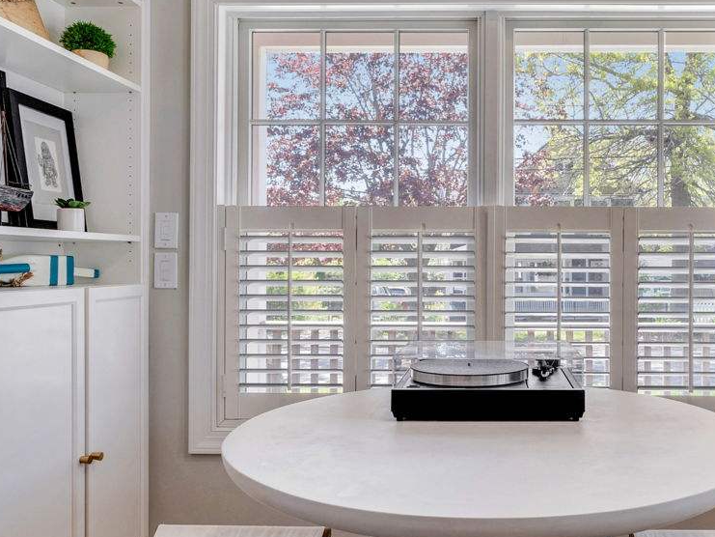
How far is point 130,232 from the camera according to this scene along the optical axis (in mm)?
2671

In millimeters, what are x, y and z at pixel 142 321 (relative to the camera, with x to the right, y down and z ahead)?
(-666, 167, 2683)

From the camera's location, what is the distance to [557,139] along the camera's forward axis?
101 inches

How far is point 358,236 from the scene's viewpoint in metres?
2.63

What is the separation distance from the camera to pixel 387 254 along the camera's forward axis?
2.61 metres

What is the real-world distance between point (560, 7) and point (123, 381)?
6.14ft

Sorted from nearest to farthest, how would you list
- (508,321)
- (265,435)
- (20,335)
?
(265,435), (20,335), (508,321)

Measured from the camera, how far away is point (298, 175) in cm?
278

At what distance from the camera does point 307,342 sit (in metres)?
2.69

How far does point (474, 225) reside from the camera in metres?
2.56

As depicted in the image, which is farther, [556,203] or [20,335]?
[556,203]

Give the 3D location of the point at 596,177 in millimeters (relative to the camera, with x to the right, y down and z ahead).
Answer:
(861, -325, 2547)

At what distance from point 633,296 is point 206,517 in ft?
5.34

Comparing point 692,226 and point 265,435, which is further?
point 692,226

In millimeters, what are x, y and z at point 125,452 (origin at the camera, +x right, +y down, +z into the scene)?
(-680, 568, 2560)

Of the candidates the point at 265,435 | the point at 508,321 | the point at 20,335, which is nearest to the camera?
the point at 265,435

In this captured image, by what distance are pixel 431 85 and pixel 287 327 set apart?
986 mm

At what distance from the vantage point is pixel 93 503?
237cm

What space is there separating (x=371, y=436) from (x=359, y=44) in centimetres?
167

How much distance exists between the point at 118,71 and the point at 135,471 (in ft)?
4.29

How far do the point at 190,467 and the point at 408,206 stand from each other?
1.16m

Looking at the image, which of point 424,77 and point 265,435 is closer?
point 265,435

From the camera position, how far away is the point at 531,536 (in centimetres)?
103
